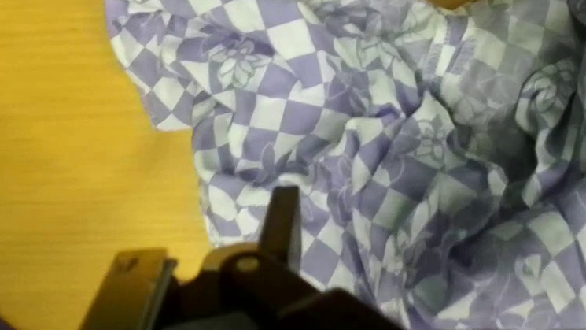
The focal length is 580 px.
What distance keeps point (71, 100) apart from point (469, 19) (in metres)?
0.21

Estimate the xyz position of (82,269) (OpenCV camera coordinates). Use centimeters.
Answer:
(-12.0, 6.0, 35.1)

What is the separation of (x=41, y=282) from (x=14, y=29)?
14.5cm

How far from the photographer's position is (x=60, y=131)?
330 mm

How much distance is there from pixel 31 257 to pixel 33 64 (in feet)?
0.37

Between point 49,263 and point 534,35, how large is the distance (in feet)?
0.96

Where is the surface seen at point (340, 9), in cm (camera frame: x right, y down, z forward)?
(2.1, -6.7, 24.6)

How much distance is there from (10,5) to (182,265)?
164 millimetres

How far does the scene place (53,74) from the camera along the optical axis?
12.65 inches

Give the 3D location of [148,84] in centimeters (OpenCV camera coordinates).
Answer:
(-7.0, -3.9, 29.1)

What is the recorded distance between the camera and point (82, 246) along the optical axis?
347 mm

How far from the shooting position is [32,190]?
34.2cm

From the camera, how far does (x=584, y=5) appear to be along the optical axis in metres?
0.23

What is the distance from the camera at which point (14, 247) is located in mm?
355

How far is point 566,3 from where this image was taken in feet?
0.77

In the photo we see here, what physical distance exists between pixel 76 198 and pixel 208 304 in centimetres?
24.9

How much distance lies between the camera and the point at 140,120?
320mm

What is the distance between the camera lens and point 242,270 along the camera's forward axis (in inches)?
4.43
